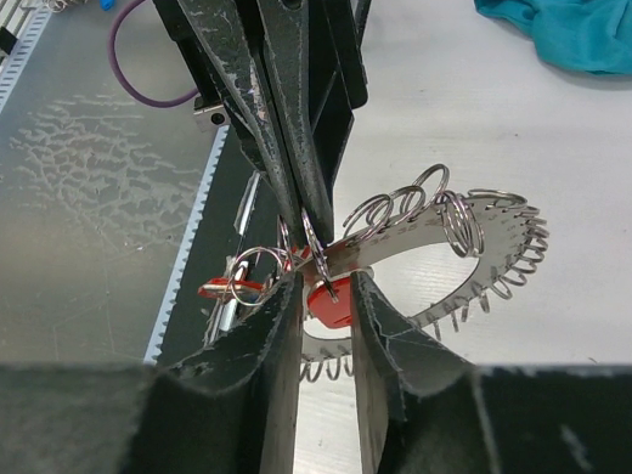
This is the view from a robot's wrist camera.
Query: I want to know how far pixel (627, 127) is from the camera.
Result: Depth: 42.0cm.
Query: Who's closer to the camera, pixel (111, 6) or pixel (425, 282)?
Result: Pixel (425, 282) is in front.
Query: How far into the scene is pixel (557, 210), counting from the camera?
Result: The depth is 41.0cm.
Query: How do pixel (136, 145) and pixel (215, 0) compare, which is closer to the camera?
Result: Pixel (215, 0) is closer.
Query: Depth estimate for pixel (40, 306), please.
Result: That's 50.9cm.
